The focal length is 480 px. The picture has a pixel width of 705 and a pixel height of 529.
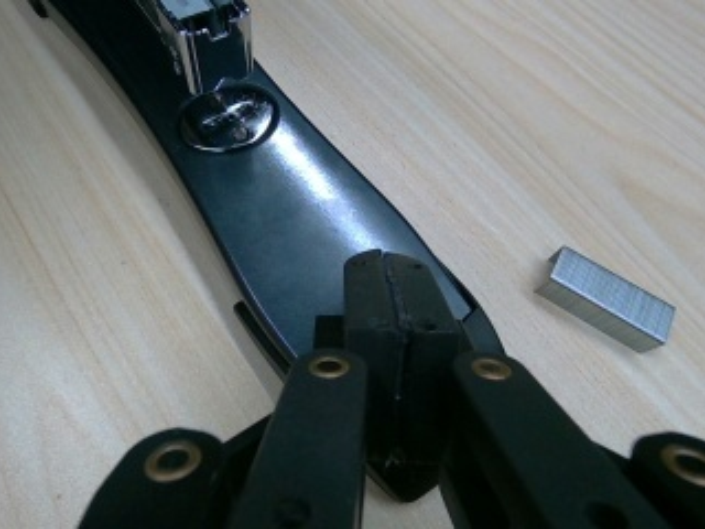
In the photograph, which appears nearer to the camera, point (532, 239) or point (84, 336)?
point (84, 336)

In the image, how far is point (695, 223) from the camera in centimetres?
15.9

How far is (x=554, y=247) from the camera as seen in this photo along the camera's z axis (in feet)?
0.486

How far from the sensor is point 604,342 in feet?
0.447

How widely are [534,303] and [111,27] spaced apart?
155mm

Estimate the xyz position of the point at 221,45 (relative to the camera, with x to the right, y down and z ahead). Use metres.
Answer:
(-0.031, -0.051, 0.111)

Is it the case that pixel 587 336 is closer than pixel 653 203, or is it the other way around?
pixel 587 336

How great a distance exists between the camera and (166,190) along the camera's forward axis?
0.139 m

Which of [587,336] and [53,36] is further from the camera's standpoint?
[53,36]

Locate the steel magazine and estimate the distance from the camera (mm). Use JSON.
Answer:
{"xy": [201, 34], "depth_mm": 106}

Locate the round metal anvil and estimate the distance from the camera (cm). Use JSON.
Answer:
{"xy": [230, 117], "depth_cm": 13.4}

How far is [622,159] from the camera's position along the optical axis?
0.549 ft

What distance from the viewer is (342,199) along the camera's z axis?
128 millimetres

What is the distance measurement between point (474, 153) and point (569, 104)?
0.153 ft

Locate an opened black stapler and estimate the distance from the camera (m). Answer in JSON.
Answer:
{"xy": [294, 221], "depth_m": 0.123}

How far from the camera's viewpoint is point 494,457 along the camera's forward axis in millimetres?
57

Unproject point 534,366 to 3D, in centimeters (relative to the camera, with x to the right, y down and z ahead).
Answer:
(4.9, 2.8, 13.1)

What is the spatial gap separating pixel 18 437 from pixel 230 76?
0.100 metres

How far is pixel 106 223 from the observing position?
0.133 meters

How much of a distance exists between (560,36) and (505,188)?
8.3 centimetres
